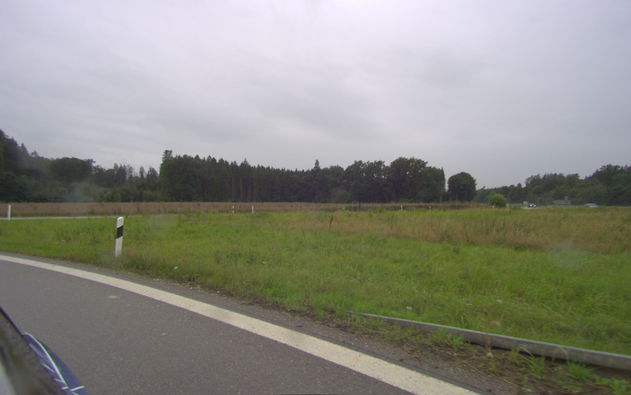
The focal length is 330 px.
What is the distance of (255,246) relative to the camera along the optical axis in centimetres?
993

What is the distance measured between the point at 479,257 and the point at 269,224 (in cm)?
960

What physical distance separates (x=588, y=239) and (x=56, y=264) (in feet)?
44.9

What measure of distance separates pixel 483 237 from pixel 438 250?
8.51 ft

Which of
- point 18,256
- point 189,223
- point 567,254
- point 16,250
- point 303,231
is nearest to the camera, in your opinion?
point 567,254

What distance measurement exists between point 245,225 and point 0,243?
818 centimetres

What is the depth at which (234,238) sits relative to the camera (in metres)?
11.7

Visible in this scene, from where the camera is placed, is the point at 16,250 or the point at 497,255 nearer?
the point at 497,255

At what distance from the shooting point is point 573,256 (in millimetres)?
7310

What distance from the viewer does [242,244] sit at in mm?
10304

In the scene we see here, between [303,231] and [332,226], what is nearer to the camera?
[303,231]

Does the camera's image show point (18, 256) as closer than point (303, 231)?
Yes

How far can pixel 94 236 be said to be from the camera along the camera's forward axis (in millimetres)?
13110

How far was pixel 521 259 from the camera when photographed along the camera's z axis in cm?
731

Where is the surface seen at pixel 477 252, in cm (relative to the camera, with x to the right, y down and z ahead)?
(413, 134, 810)

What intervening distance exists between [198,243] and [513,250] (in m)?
9.26

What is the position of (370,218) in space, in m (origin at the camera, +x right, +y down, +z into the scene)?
(3.67, 1.31, 20.22)

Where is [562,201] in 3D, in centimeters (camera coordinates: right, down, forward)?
(6071, 111, 7906)

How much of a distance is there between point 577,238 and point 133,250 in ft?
42.3

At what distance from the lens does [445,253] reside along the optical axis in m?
8.22

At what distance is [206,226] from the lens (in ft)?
51.6

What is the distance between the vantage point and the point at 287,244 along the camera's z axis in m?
9.32

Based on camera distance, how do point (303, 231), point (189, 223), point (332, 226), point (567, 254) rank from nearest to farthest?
point (567, 254) < point (303, 231) < point (332, 226) < point (189, 223)
